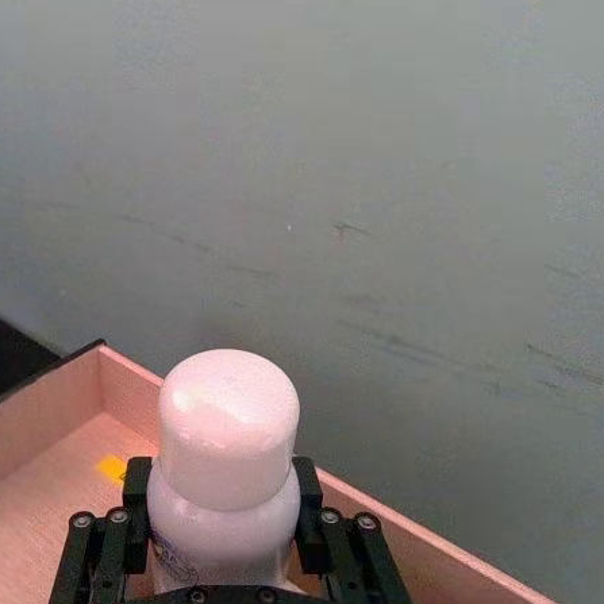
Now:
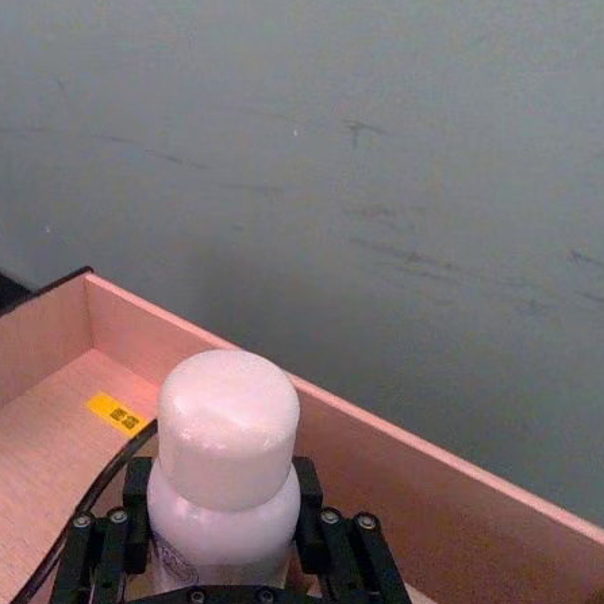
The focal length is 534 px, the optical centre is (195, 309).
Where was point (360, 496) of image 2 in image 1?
hidden
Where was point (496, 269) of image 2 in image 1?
[465, 355]
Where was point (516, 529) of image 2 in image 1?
[479, 595]
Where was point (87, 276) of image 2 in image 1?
[100, 348]
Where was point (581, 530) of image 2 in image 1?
[532, 599]
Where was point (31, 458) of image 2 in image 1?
[48, 518]
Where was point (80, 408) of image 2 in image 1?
[92, 470]
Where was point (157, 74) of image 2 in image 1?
[167, 168]
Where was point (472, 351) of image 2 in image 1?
[447, 425]
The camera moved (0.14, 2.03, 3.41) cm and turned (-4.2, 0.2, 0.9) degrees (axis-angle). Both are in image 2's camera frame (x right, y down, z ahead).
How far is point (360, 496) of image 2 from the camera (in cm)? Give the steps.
In image 1: hidden, so can't triangulate
Depth by eye ≈ 23.8 cm
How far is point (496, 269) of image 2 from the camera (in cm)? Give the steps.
In image 1: (465, 355)
Lens distortion: small
Without the rotation = (465, 355) rotated by (4.2, -0.2, -0.9) degrees = (462, 311)
Disparity in y = 311 − 269 = 42 px
Pixels from centre = 311 − 309 = 2 px
Depth = (focal length × move down − pixels from centre × move ahead) ÷ disparity = (534 × 2.03 − 2 × 3.41) ÷ 42 = (1084.02 − 6.82) ÷ 42 = 1077.2 ÷ 42 = 25.6 cm
